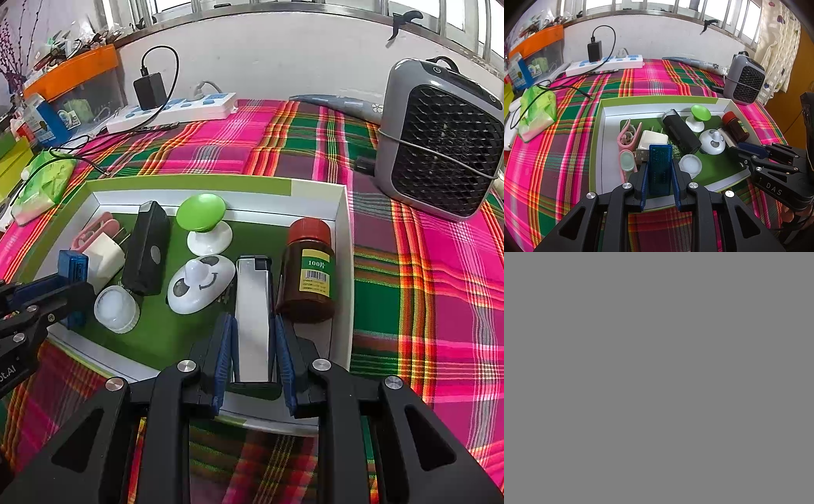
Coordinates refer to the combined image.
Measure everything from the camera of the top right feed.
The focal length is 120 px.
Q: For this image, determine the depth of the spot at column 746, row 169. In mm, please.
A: 148 mm
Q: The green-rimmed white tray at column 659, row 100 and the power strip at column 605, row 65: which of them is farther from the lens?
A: the power strip
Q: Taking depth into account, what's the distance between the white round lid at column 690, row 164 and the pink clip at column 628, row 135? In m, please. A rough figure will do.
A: 0.08 m
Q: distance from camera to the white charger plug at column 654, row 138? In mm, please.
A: 142 mm
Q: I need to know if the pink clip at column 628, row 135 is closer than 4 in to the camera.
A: no
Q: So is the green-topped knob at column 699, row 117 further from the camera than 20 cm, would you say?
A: no
